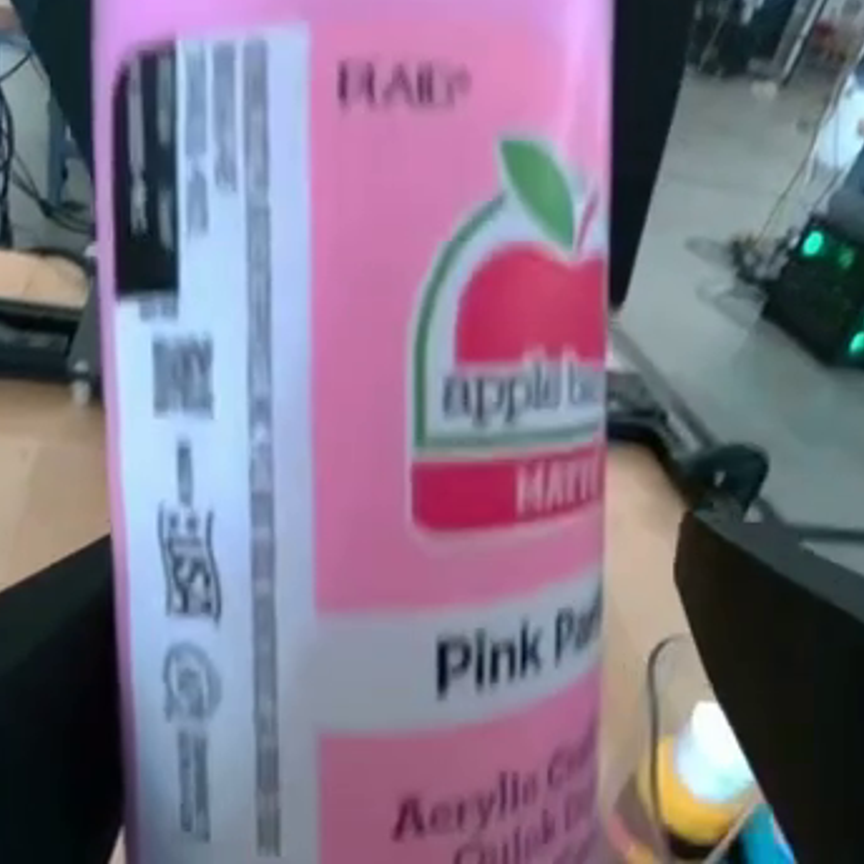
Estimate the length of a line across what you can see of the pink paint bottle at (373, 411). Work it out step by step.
Actual size: about 4.1 cm
Endpoints: (109, 411), (601, 411)
Apparent size = 601 - 109 = 492 px
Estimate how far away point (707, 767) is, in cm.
26.3
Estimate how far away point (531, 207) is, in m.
0.063
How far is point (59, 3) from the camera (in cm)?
8.4
